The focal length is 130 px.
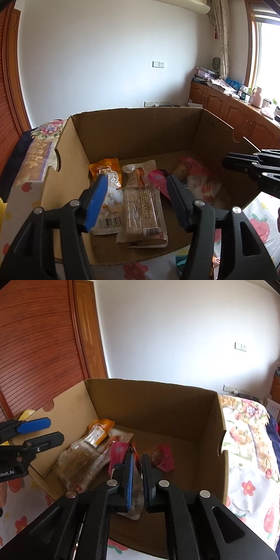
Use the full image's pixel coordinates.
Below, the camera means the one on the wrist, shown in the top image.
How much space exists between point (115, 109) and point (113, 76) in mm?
1547

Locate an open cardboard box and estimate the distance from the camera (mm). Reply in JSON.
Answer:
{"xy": [139, 133], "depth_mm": 283}

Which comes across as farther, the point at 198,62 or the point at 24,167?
the point at 198,62

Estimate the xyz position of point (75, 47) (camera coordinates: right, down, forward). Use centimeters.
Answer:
(-77.5, -112.8, 118.4)

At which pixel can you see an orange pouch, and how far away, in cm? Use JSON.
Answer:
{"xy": [106, 170], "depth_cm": 25.3}

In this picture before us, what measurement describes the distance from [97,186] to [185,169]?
203 millimetres

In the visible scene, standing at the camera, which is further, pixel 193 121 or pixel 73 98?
pixel 73 98

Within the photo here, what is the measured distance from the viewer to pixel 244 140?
0.621ft

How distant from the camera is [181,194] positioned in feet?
0.28

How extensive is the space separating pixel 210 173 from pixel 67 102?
5.972ft

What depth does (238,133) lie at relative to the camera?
1.19m

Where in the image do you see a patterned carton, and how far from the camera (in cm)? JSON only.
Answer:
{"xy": [33, 164], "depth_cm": 50.2}

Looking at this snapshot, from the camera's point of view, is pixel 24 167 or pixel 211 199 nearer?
pixel 211 199

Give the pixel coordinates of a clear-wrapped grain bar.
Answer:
(141, 207)

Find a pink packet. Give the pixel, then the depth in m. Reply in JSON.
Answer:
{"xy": [158, 179], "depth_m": 0.231}

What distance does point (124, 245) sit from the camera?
5.69 inches

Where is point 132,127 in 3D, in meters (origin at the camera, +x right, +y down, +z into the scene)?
(-0.016, -0.026, 0.271)

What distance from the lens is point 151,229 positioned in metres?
0.14

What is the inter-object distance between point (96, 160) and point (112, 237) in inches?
6.92

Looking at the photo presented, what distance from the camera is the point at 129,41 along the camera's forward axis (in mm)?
1330

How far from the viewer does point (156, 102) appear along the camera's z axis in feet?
6.33

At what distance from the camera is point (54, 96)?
4.750 feet
